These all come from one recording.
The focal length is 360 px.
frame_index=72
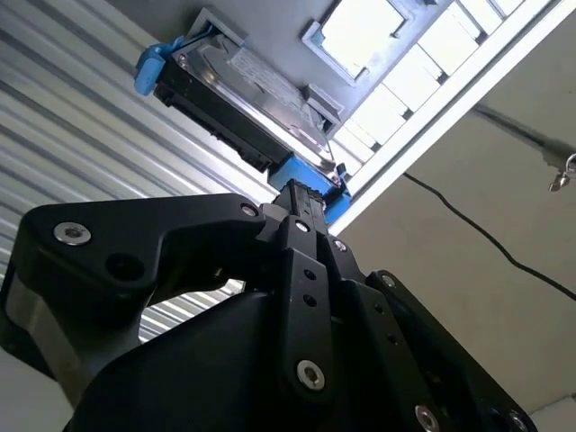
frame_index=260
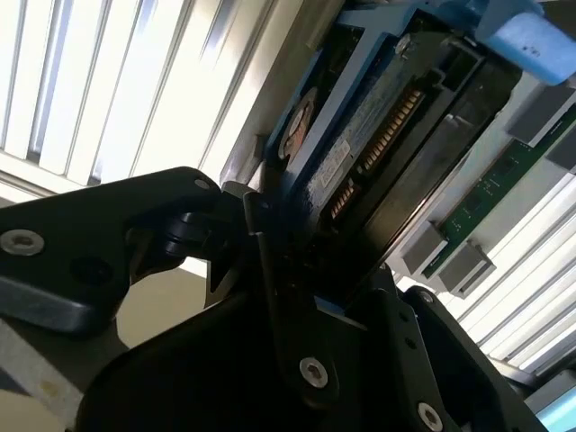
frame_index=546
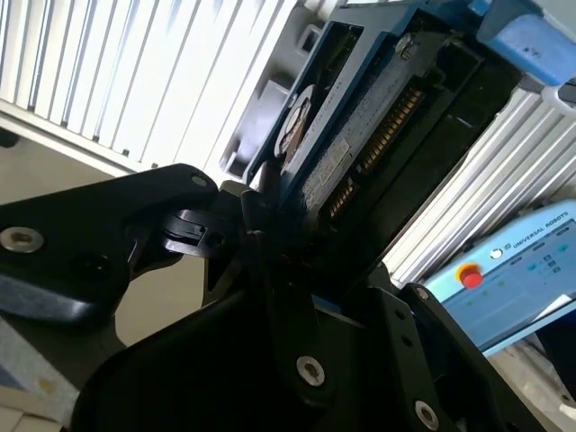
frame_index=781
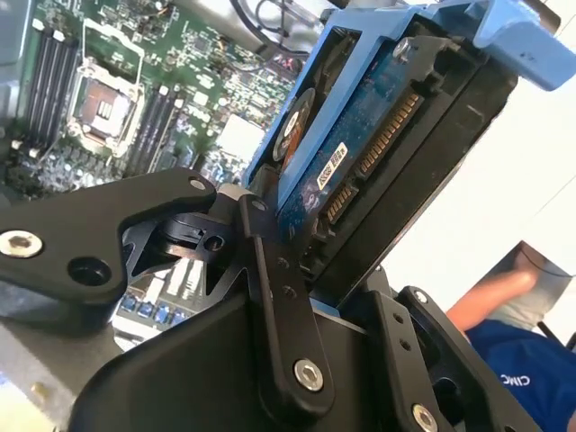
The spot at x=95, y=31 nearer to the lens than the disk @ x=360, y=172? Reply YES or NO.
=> NO.
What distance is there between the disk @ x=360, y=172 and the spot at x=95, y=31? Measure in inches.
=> 16.2 in.
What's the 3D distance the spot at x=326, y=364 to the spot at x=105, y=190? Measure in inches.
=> 2.6 in.
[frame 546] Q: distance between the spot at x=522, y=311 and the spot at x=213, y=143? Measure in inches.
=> 21.9 in.
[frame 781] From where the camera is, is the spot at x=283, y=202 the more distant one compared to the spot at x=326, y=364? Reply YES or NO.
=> YES.
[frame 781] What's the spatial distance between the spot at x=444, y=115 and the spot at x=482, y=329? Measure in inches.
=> 39.0 in.
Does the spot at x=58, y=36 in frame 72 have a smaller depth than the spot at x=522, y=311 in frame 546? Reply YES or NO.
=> YES.
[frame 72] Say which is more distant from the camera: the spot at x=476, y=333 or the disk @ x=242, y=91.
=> The spot at x=476, y=333.
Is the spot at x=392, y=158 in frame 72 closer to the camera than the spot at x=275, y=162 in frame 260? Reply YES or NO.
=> NO.
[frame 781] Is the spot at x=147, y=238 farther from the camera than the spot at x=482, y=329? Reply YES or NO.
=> NO.
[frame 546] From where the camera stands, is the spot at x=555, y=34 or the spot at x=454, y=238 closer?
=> The spot at x=555, y=34.
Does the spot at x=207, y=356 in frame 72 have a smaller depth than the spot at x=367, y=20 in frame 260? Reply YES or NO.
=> YES.
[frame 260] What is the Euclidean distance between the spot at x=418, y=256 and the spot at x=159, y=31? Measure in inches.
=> 8.5 in.
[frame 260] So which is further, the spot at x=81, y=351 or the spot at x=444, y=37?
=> The spot at x=444, y=37.
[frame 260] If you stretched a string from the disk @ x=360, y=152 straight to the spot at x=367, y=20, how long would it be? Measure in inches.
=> 2.4 in.
